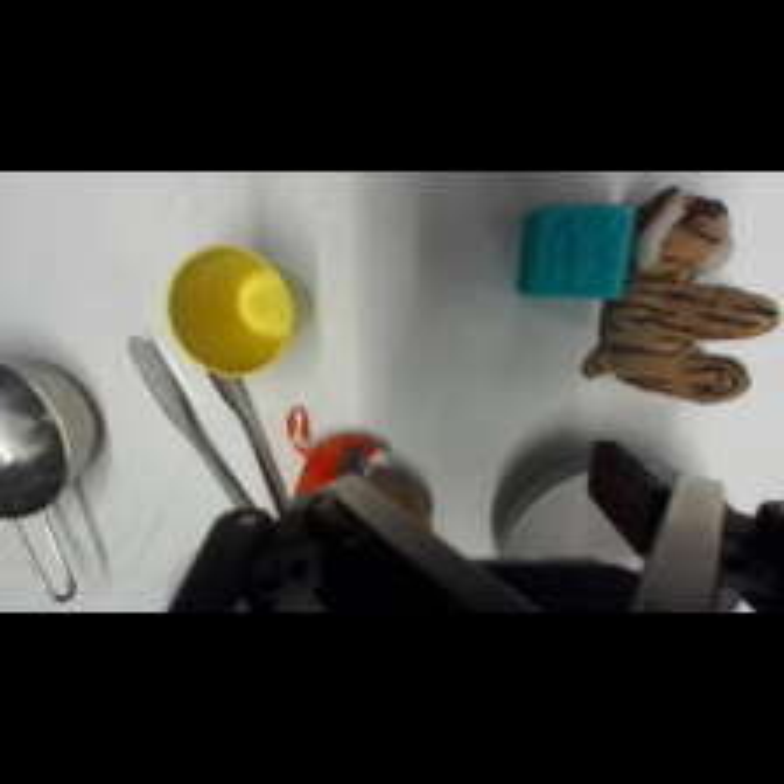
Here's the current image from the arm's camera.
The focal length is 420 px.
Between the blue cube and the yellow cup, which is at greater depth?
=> The yellow cup.
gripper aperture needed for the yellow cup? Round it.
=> Approximately 0.09 meters.
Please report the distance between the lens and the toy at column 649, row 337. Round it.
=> Approximately 0.27 meters.
